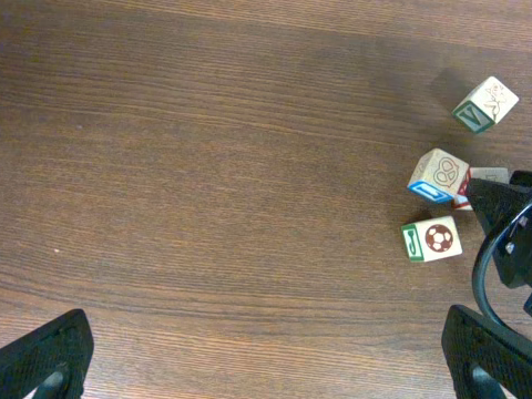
Tell me how far the end effector's fingertips are from the bird block @ 489,101. (Unit: mm) Answer: 292mm
